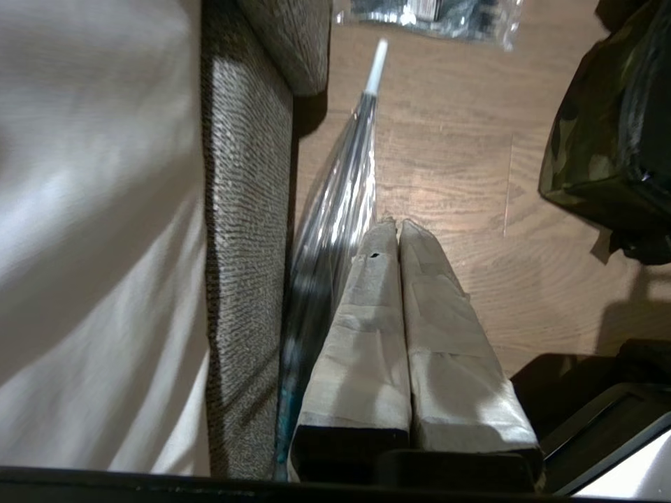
Input: What is the depth value of the surface at x=580, y=348?
Output: roughly 0.568 m
Input: Need depth of the surface at x=262, y=376 from the camera.
Output: roughly 0.385 m
Input: Can you measure the surface at x=632, y=235 to the surface at x=237, y=339?
Output: roughly 0.446 m
Input: how far away is the surface at x=253, y=107 from the surface at x=659, y=111
Output: roughly 0.369 m
